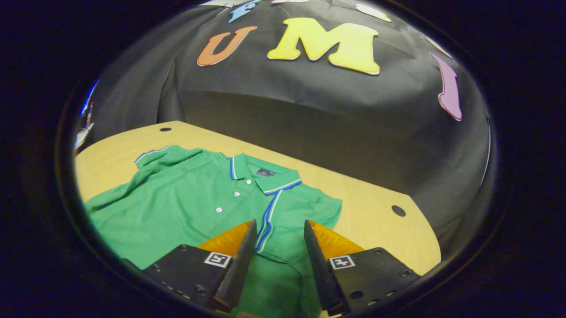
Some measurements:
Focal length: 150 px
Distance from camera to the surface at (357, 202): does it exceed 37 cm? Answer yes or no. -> No
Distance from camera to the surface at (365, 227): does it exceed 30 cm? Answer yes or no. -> No
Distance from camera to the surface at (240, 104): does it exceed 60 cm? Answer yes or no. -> No
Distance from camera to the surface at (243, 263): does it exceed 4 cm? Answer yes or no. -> Yes
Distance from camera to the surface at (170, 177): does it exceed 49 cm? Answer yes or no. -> No
